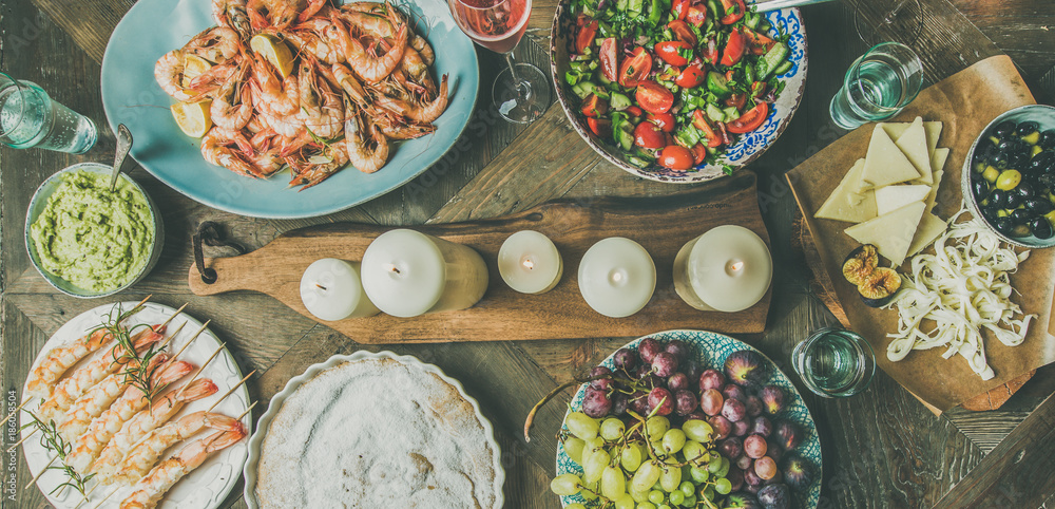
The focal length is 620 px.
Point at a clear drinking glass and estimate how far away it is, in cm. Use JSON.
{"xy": [878, 86], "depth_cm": 56.1}
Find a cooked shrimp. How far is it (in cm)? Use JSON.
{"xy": [168, 440], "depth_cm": 57.1}
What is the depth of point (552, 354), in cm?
57.4
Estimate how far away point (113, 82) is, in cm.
59.7
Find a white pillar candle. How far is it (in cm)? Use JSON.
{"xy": [422, 274], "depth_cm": 47.4}
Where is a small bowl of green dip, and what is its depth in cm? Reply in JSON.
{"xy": [92, 231], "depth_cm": 58.3}
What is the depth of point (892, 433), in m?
0.557
